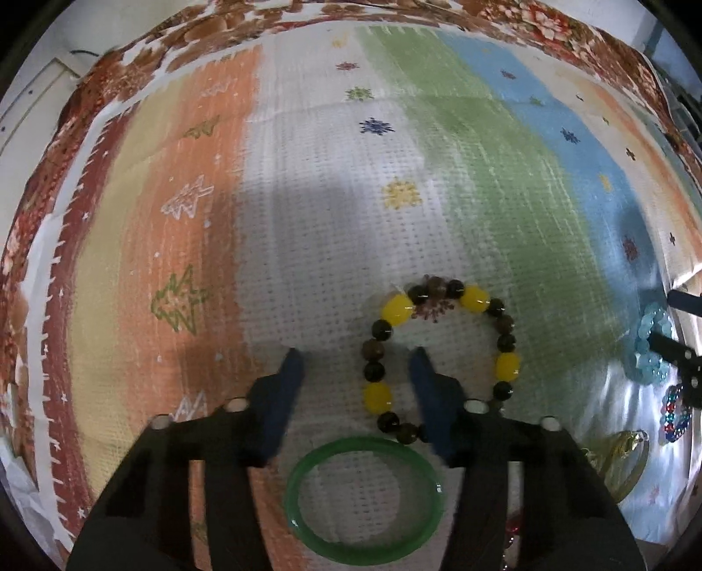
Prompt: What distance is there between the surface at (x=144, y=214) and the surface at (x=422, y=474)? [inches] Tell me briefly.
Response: My estimate is 9 inches.

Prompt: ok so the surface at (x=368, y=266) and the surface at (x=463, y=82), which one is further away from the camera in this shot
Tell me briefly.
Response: the surface at (x=463, y=82)

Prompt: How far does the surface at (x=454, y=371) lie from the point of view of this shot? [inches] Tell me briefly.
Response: 5 inches, roughly.

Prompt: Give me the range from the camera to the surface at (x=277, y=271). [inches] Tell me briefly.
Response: I'd say 5 inches.

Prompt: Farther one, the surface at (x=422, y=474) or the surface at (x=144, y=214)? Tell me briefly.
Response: The surface at (x=144, y=214), it's more distant.

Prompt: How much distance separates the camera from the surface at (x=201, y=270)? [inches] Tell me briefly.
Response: Estimated at 5 inches.

